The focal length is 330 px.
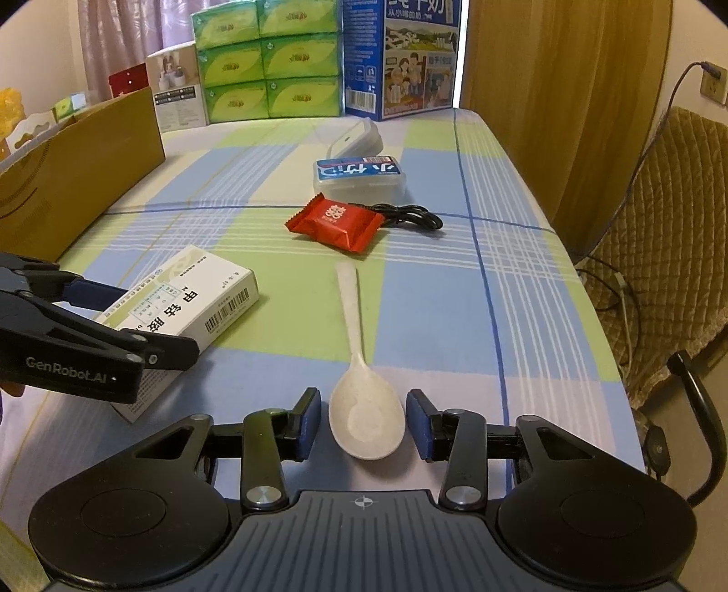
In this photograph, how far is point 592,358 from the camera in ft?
0.620

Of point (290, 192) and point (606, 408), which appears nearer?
point (606, 408)

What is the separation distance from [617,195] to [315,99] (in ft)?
2.512

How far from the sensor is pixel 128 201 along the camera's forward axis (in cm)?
34.7

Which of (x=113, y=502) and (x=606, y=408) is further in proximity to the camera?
(x=606, y=408)

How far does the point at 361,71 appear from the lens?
0.457 metres

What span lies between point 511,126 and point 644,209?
34.8 centimetres

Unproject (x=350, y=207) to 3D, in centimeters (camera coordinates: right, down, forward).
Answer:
(-1.0, -8.6, 26.7)

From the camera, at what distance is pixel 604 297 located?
0.643 meters

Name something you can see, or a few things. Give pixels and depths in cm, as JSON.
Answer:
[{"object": "spoon", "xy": [364, 391], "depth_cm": 14.2}]

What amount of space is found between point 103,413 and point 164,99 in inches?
25.22

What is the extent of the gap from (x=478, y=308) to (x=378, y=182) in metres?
0.151

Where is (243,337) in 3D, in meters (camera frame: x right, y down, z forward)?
(-0.074, 0.014, 0.202)

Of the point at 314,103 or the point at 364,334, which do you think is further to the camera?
the point at 314,103

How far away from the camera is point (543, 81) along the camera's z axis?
0.511 m

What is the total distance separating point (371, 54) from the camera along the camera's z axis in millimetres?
423

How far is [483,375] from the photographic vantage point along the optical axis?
18.4 centimetres

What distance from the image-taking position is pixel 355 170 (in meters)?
0.294
